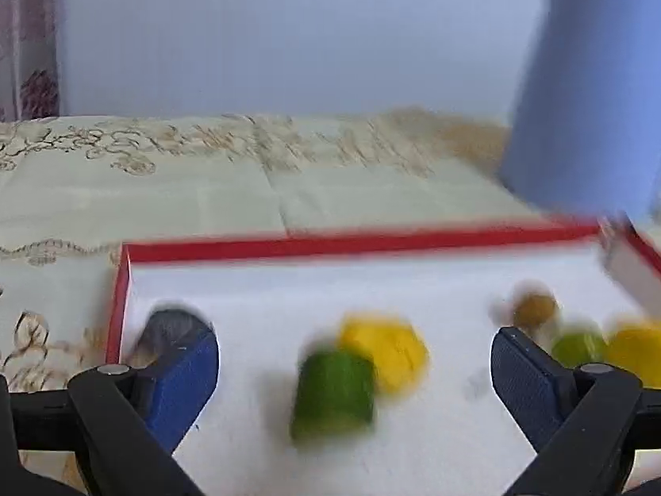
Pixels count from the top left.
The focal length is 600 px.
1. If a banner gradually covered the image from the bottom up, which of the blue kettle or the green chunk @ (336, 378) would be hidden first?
the green chunk
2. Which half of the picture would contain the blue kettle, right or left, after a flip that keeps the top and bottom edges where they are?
left
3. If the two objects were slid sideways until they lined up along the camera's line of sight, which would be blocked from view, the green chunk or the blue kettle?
the blue kettle
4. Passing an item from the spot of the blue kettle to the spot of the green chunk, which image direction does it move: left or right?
left
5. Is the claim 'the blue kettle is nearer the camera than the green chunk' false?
yes
